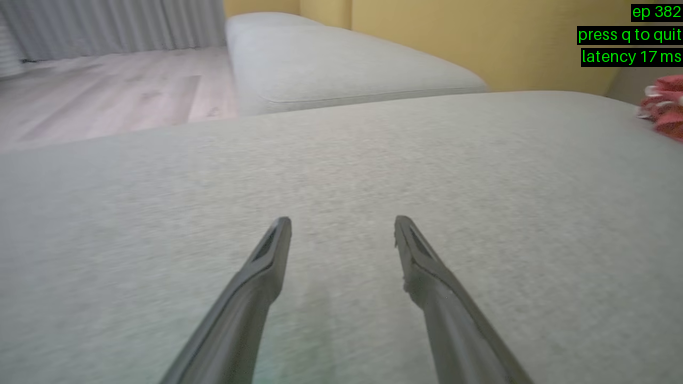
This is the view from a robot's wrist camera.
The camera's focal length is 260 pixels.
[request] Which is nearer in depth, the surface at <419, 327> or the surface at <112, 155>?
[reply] surface at <419, 327>
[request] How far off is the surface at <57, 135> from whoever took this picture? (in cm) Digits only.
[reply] 107.8
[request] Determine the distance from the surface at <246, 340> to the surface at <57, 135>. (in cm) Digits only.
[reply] 161.9
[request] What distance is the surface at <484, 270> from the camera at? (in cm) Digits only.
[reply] 11.9
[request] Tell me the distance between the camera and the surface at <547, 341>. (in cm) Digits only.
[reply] 9.7
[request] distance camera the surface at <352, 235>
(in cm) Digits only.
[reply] 13.4
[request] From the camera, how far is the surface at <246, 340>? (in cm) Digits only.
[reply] 6.7
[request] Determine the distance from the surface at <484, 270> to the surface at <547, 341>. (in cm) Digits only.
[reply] 3.4
